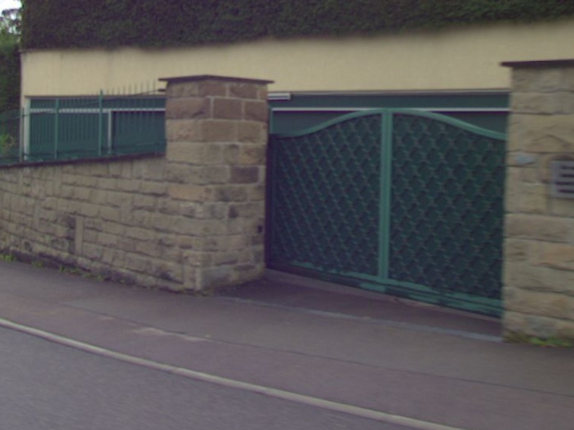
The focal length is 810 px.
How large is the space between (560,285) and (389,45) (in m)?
7.10

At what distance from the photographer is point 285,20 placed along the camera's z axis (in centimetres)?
1435

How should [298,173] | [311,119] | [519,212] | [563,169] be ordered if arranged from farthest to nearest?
[311,119] → [298,173] → [519,212] → [563,169]

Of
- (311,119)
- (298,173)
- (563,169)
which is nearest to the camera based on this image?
(563,169)

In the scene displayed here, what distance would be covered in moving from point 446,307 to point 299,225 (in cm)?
233

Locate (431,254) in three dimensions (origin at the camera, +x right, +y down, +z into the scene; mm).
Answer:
(1544, 405, 9361)

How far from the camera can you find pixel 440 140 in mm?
9158

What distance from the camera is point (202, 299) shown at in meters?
10.2

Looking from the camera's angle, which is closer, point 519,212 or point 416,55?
point 519,212

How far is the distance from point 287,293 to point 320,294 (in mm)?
478

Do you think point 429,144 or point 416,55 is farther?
point 416,55

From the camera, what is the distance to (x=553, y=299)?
7405mm

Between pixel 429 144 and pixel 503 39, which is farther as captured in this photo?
pixel 503 39

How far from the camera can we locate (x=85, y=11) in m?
16.8

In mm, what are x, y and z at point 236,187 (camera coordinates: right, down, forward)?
(-659, -344, 10427)

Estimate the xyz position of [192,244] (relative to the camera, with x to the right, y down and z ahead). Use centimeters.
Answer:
(-121, 36, 1032)

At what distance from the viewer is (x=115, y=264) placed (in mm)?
11651

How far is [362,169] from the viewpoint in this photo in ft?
32.7

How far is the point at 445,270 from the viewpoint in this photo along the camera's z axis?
30.2 ft

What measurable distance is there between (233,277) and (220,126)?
1.90 m

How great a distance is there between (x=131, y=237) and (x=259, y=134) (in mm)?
2347

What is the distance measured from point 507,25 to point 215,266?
5.82m

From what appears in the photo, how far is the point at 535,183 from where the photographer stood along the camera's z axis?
7467 mm
